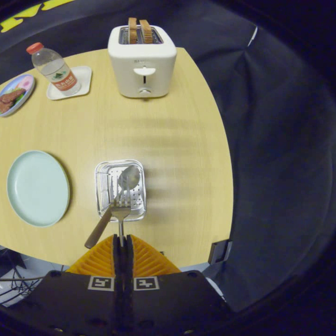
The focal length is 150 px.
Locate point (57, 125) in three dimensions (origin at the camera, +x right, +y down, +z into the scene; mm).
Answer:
(-264, -126, 283)

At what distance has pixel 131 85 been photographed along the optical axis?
10.30 inches

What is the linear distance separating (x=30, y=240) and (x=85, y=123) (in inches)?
15.72

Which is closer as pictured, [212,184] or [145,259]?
[145,259]

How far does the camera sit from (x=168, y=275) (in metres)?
0.065

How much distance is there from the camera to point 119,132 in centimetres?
31.3

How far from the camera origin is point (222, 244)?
0.313 meters

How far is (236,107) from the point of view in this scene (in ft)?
1.818

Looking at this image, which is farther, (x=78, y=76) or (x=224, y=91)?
(x=224, y=91)

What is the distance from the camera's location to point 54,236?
248 millimetres

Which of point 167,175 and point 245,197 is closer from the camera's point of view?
point 167,175

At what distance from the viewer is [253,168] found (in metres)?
0.421

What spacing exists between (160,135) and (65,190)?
25.4cm

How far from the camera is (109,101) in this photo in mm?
317

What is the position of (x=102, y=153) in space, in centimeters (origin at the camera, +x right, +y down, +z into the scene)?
(-13.8, -3.9, 30.0)

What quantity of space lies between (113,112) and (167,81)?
5.94 inches

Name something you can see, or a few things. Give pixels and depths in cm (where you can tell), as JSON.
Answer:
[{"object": "fork", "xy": [121, 211]}, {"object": "wire cutlery holder", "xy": [140, 205]}, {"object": "water bottle", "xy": [54, 69]}, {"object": "white toaster", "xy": [142, 60], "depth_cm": 18.5}, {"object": "spoon", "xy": [127, 177]}, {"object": "pale green plate", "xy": [38, 187], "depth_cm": 25.2}]

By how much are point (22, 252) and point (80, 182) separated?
343mm
